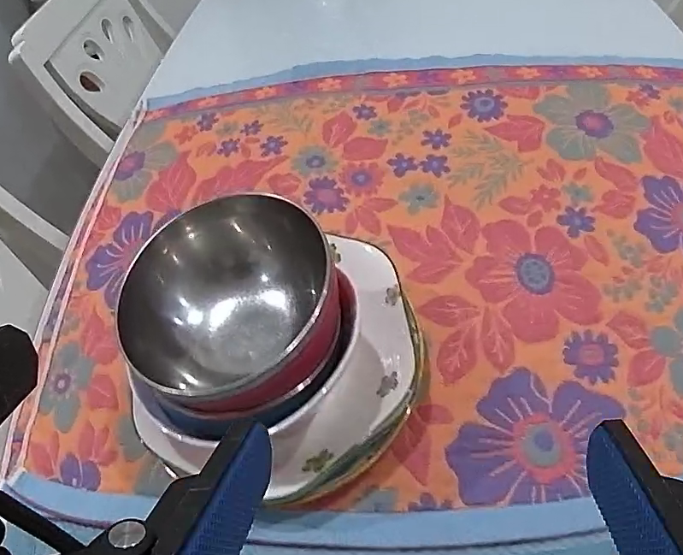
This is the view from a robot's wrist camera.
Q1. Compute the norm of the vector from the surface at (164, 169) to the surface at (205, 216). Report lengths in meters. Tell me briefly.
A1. The surface at (205, 216) lies at a distance from the surface at (164, 169) of about 0.281 meters.

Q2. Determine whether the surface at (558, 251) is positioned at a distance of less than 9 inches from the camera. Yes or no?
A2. No.

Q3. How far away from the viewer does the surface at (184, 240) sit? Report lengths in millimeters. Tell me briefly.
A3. The surface at (184, 240) sits 288 millimeters from the camera.

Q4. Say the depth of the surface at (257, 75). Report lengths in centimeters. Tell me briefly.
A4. From the lens, the surface at (257, 75) is about 63.2 centimeters away.

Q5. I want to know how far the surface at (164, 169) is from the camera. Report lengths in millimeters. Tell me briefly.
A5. The distance between the lens and the surface at (164, 169) is 533 millimeters.

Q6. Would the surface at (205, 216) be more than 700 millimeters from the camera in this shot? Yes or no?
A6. No.

